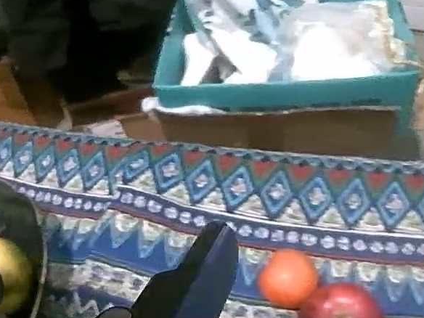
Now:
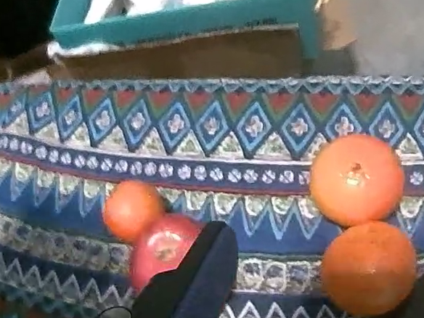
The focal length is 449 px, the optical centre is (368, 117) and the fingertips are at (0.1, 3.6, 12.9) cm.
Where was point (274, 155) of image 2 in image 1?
[412, 229]
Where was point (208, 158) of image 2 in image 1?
[350, 230]
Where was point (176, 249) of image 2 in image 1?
[352, 312]
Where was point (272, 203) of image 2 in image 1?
[412, 272]
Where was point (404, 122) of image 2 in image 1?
out of view
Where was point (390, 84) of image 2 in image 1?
out of view
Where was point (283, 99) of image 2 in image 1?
[418, 180]
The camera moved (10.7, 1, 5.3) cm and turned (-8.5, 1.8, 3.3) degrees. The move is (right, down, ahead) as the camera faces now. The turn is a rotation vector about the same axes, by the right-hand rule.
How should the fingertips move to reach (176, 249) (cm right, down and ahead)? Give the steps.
Match in image 1: (352, 312)
Lens distortion: too large to triangulate
Depth by eye ≈ 25.3 cm
Right of the camera ≈ -12.0 cm
Down from the camera ≈ 8.3 cm
Offset = (right, down, depth) - fingertips = (-12.0, 8.3, 25.3) - (0.1, 3.6, 12.9) = (-12.1, 4.7, 12.4) cm
Between the fingers? no
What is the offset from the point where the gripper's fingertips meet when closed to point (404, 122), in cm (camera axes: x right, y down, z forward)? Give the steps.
Match in image 1: out of view, so can't triangulate
Depth by eye ≈ 36.7 cm
Right of the camera = (x - centre x) × depth / focal length = (404 - 368) × 36.7 / 449 = 2.9 cm
Down from the camera = (y - centre y) × depth / focal length = (122 - 117) × 36.7 / 449 = 0.4 cm
Offset = (right, down, depth) - fingertips = (2.9, 0.4, 36.7) - (0.1, 3.6, 12.9) = (2.8, -3.2, 23.8) cm
Between the fingers? no
